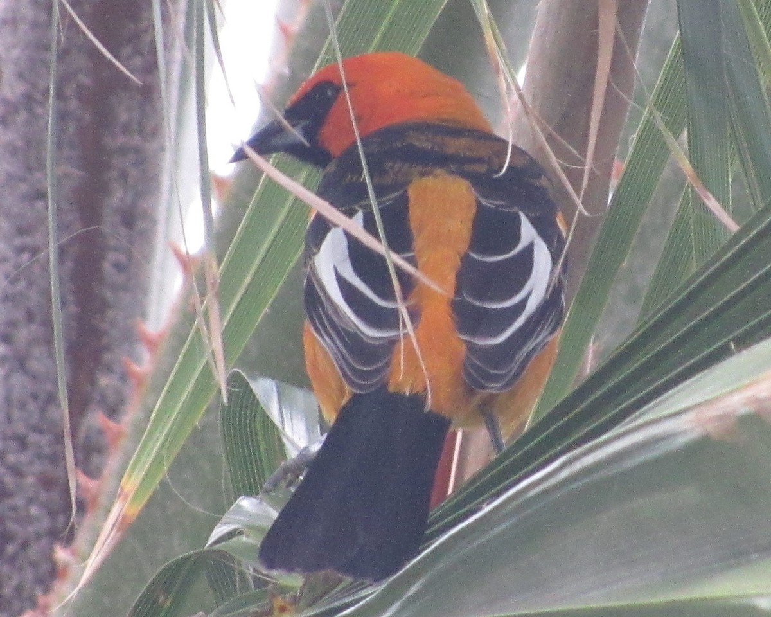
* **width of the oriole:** 3.3 inches.
